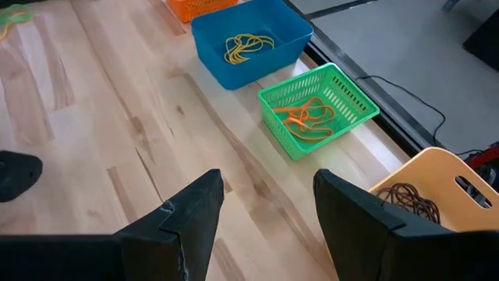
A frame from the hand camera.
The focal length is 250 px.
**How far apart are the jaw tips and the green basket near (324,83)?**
Around 36.1 cm to the green basket.

